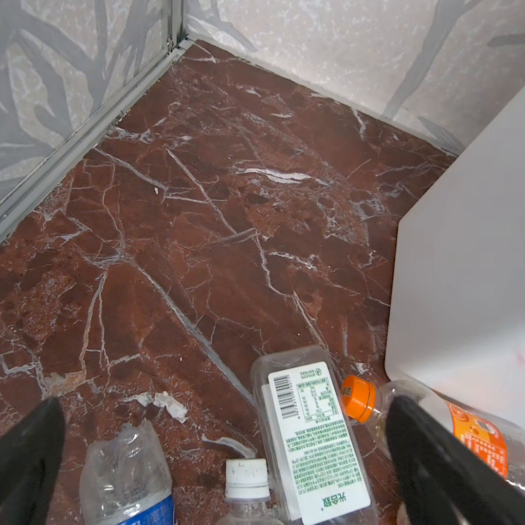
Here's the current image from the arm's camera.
direction to move the crushed blue-labelled bottle at [124, 477] to reach the green-labelled bottle at [312, 441], left or right: right
best vertical move in the frame to get closer to the crushed blue-labelled bottle at [124, 477]: down
